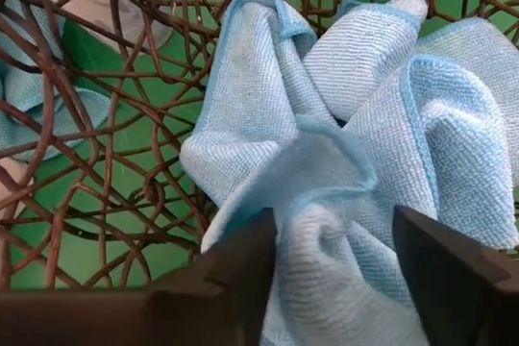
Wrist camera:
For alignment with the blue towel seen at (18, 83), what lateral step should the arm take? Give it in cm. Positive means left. 18.6
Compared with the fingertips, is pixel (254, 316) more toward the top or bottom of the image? bottom
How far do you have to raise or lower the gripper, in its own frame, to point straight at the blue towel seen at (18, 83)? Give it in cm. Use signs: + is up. 4.0
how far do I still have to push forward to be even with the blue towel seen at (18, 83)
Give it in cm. 10.1
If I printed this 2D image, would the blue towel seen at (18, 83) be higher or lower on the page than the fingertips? higher
